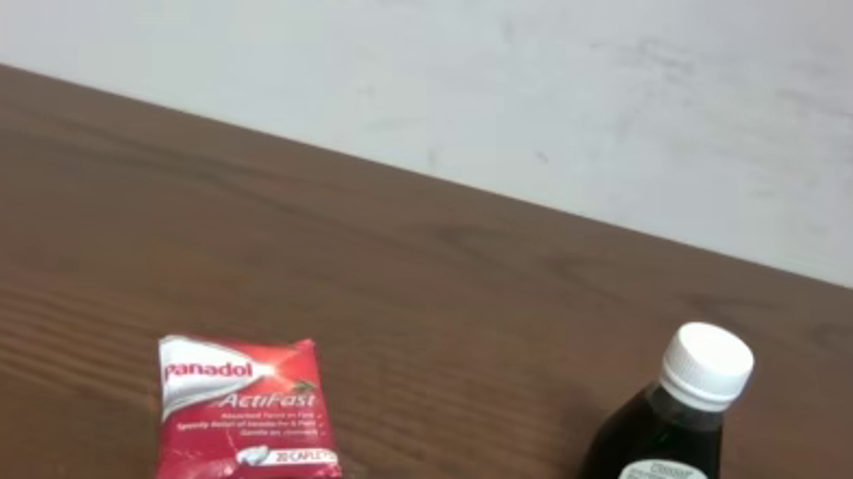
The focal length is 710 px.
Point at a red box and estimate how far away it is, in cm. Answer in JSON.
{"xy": [246, 438], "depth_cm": 27.3}
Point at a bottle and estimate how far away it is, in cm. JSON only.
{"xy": [666, 447], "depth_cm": 27.0}
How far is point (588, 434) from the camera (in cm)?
37.6
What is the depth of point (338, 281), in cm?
45.0
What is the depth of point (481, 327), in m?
0.441
